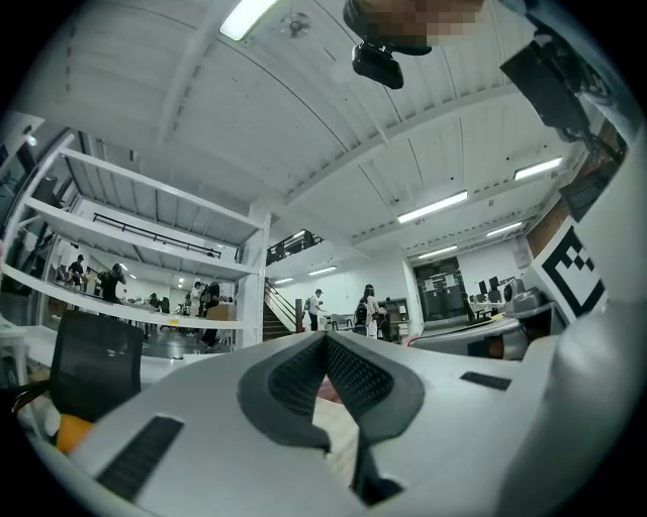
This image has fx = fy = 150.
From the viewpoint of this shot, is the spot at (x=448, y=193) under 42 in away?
no

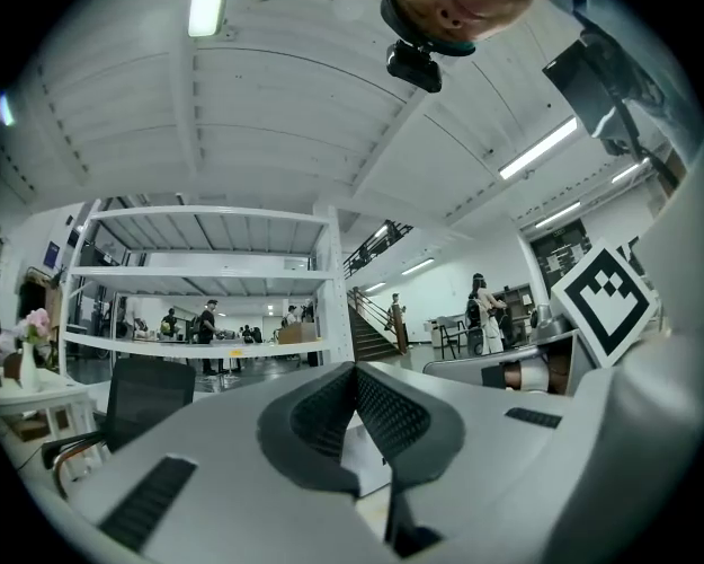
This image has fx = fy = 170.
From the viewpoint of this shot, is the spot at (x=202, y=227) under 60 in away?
yes

